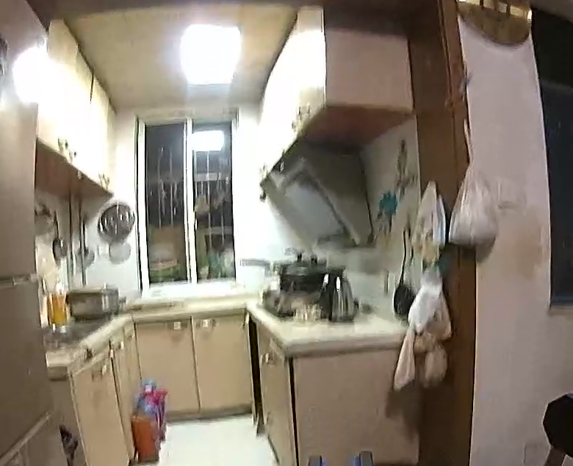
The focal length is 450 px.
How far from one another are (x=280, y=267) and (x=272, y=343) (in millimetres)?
612

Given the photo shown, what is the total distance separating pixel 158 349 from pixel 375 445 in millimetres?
1738

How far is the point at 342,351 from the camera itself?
5.222 feet

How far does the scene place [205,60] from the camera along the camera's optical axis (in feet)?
8.813

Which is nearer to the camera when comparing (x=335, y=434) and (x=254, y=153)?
(x=335, y=434)

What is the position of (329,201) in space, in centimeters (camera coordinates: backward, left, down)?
(-230.2, -21.4, -16.5)

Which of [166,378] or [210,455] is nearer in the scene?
[210,455]

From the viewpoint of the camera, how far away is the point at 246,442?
2.501 m

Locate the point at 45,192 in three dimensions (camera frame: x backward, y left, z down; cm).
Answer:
(-267.7, 156.5, -34.6)

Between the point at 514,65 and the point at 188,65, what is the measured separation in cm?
194.6

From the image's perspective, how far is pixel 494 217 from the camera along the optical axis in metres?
1.387

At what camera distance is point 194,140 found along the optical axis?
3551mm

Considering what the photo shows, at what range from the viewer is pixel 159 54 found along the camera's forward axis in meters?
2.515

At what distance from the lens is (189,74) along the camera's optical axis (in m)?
2.875

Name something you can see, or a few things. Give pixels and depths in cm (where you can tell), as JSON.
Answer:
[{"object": "kettle", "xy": [339, 296], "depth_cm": 199.9}, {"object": "window", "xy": [188, 200]}, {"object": "range hood", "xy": [321, 192], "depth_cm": 231.6}]

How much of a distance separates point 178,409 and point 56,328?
1.035 m

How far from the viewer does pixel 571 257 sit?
158.2 centimetres
